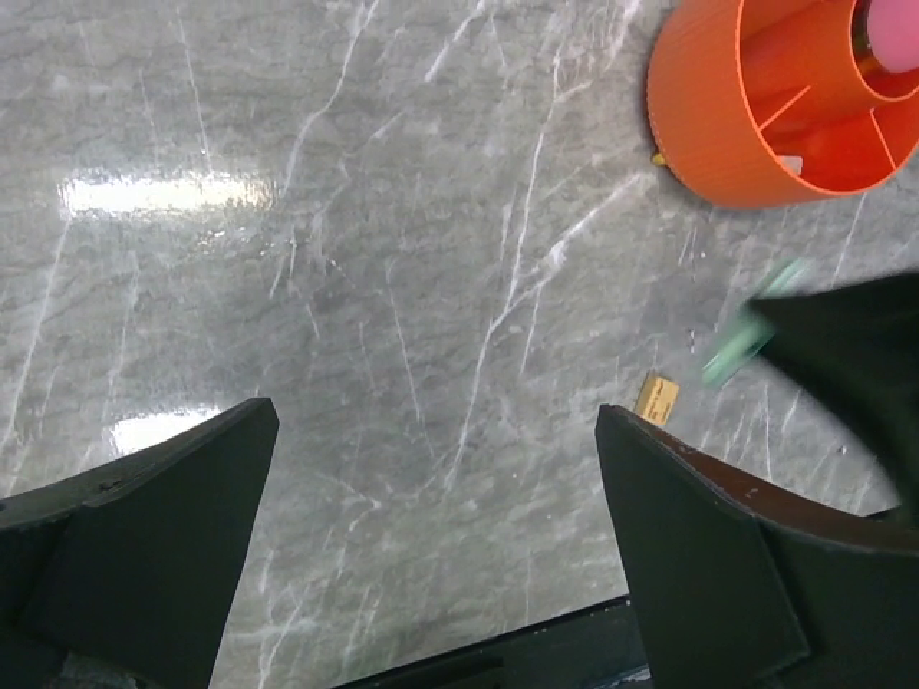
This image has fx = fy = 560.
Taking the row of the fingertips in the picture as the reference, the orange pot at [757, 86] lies above it.
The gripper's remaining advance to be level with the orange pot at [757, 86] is 0.239 metres.
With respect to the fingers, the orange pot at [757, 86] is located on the right.
